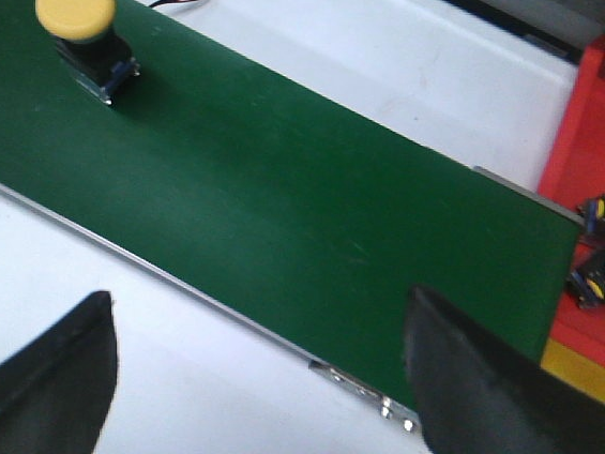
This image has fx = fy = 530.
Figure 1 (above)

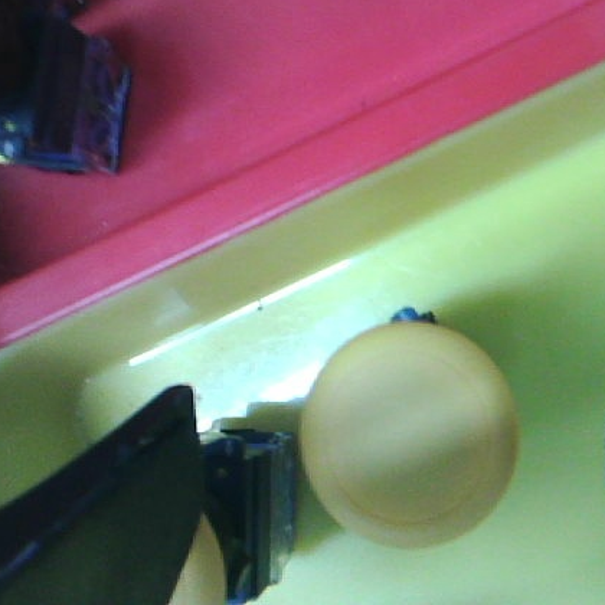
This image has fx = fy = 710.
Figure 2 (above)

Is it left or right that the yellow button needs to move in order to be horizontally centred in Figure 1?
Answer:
Right.
